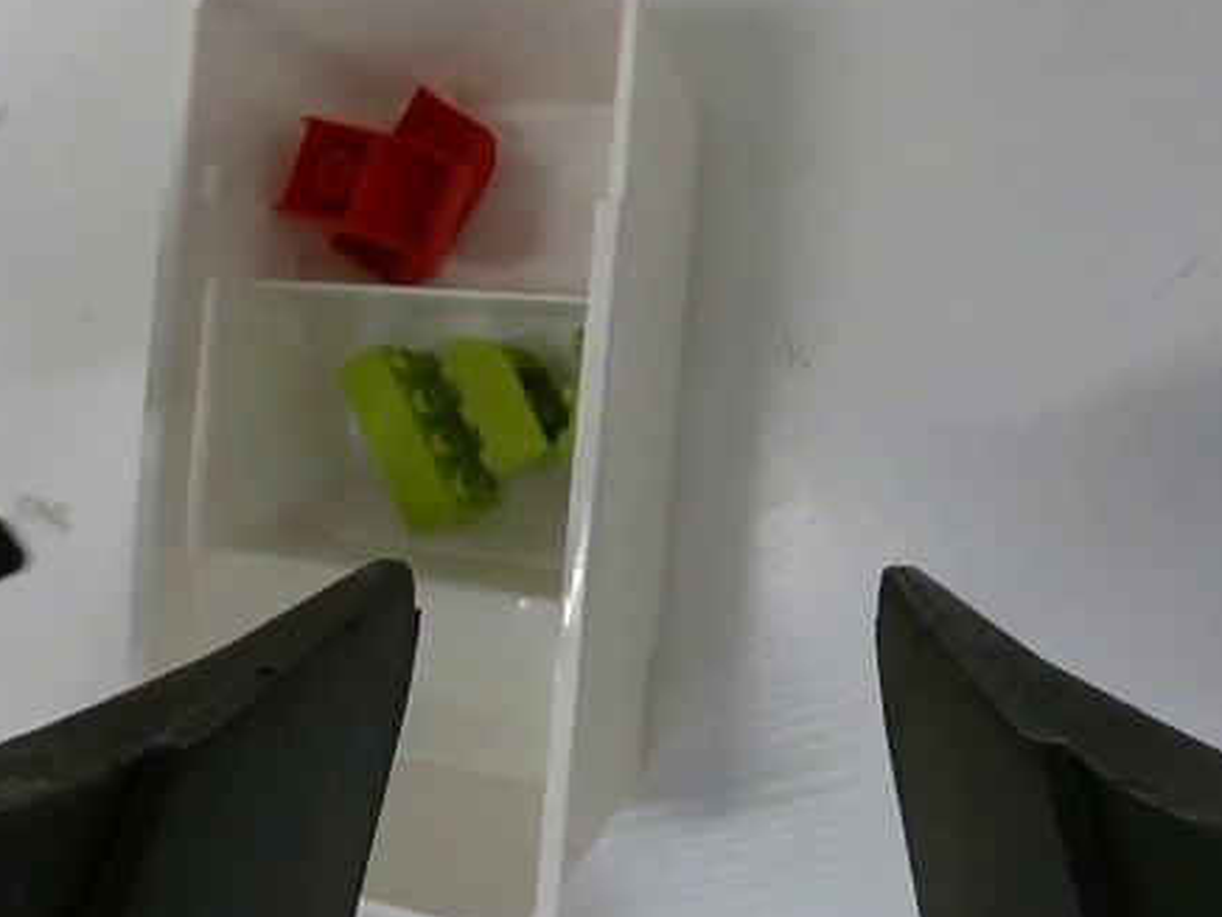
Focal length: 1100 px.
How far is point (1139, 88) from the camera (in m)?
0.334
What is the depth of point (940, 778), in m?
0.110
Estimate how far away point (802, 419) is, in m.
0.363
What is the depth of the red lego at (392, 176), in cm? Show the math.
Actual span: about 5.8 cm
Endpoints: (306, 125), (464, 220)
Span in pixels = sqrt((464 - 306)^2 + (220 - 125)^2) = 184 px
Depth = focal length * actual span / span in pixels = 1100 * 5.8 / 184 = 34.7 cm
